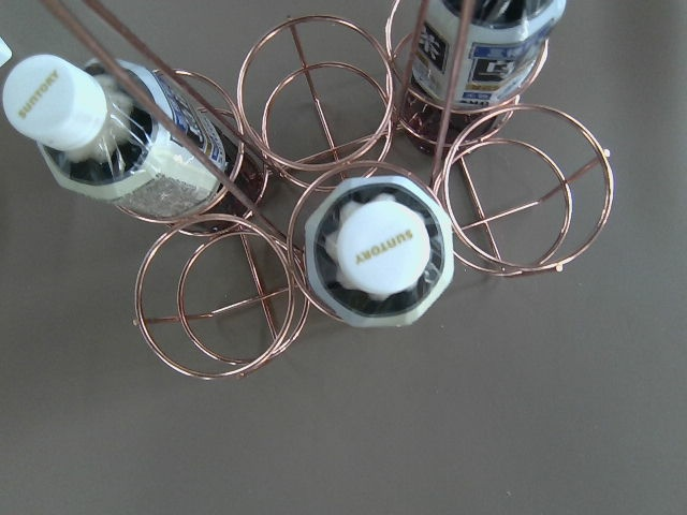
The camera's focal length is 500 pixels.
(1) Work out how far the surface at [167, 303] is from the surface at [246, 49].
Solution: 8 in
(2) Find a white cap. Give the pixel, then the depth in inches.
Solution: [379, 249], 7 in
